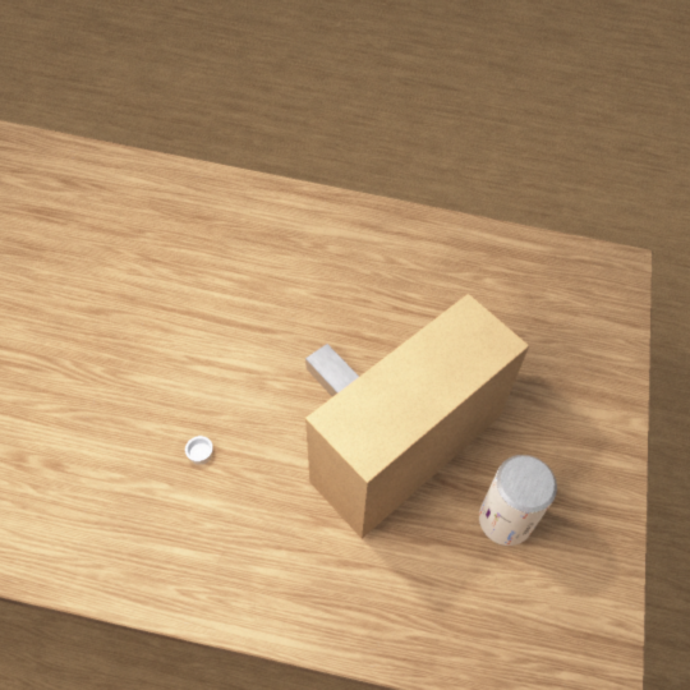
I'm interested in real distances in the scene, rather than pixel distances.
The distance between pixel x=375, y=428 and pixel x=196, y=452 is 27.5 centimetres.
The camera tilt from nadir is 32°.
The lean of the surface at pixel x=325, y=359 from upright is 90°.
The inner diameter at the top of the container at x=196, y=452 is 2.8 centimetres.
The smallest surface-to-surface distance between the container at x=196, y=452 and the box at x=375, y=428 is 12.3 centimetres.
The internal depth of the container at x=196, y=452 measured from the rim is 1.3 centimetres.
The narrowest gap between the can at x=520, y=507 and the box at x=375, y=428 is 6.5 centimetres.
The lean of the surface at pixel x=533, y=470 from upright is 90°.
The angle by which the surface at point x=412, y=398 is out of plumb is 90°.
